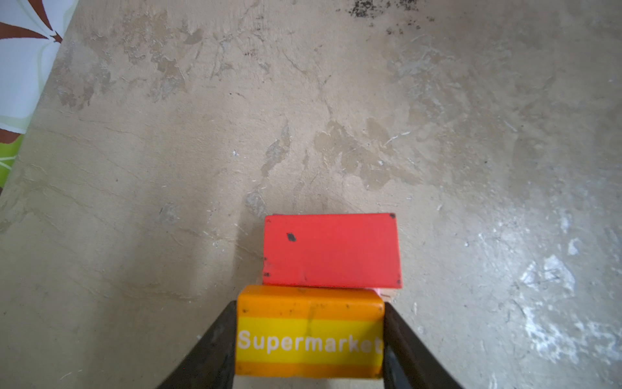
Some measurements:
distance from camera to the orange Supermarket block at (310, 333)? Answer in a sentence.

I'd estimate 0.084 m.

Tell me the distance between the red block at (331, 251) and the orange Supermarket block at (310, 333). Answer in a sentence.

The distance is about 0.031 m.

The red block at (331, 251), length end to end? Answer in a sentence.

I'd guess 0.060 m.

